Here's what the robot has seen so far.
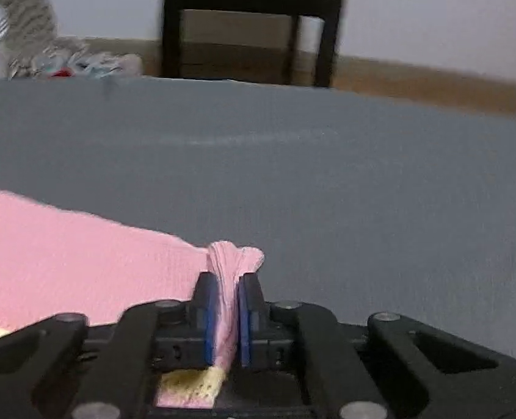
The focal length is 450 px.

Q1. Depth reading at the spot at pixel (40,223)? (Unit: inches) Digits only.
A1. 6.7

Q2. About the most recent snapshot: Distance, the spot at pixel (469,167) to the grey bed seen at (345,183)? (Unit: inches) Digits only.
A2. 3.4

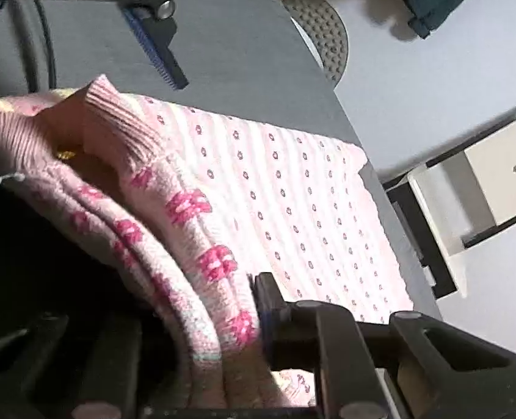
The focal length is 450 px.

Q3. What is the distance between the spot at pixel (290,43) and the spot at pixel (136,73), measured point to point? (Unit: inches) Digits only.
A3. 14.2

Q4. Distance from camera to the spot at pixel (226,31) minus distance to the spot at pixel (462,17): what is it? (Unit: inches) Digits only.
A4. -41.5

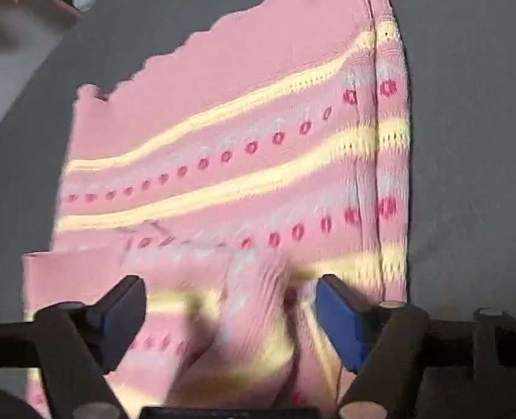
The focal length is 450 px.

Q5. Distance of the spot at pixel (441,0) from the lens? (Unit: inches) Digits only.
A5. 5.5

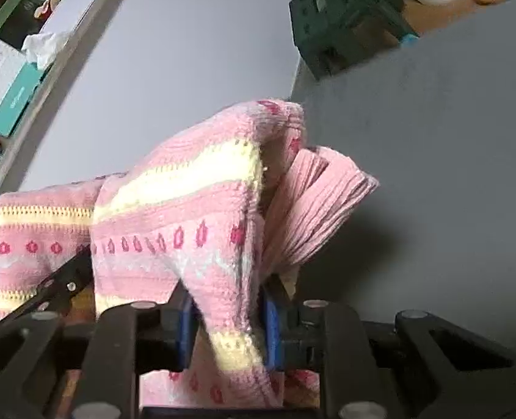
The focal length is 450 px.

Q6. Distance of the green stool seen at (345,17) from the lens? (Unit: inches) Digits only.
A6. 33.9

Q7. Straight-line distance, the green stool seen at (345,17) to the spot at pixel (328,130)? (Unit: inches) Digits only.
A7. 26.0

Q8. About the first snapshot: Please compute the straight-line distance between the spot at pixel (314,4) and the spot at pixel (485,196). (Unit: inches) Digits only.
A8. 29.3

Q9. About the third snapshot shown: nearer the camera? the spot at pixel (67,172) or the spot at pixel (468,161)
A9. spot at pixel (468,161)

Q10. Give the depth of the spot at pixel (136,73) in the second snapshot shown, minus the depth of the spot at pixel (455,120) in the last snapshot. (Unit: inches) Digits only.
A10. 2.4

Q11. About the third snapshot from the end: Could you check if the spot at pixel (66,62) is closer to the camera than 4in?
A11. No

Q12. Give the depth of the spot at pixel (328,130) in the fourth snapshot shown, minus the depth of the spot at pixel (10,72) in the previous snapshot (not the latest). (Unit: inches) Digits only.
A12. -39.3

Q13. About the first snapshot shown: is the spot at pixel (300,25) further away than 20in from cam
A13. Yes

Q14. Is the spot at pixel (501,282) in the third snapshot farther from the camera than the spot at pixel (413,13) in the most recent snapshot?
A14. No

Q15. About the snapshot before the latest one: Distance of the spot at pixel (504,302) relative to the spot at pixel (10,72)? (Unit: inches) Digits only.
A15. 61.7

